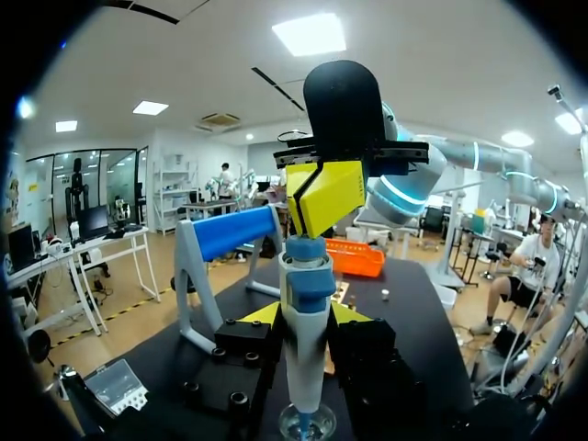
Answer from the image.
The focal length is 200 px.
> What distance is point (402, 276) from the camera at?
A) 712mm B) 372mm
A)
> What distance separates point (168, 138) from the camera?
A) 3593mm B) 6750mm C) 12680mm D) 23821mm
A)
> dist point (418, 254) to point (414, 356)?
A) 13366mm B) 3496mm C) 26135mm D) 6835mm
B)
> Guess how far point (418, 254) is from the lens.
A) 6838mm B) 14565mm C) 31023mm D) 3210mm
D)
